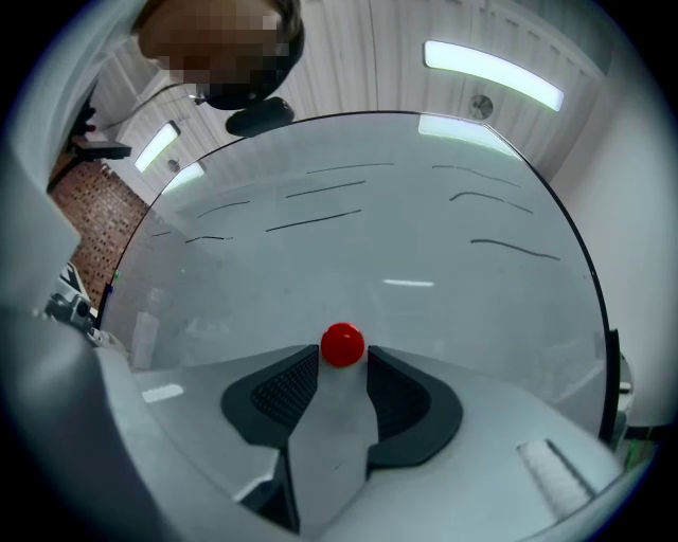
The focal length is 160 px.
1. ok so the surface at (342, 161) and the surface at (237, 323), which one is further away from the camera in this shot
It would be the surface at (342, 161).
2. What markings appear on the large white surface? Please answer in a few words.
Several thin dark lines
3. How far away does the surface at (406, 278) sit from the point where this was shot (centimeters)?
Maybe 14.9 cm.
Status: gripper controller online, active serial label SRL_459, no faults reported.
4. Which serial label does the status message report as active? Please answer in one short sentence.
The active serial label is SRL_459.
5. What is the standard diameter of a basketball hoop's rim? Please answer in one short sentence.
A standard basketball rim has an inside diameter of 18 inches, or about 46 centimetres.
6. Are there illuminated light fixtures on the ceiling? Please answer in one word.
Yes
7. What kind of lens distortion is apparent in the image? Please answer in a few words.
Strong fisheye distortion
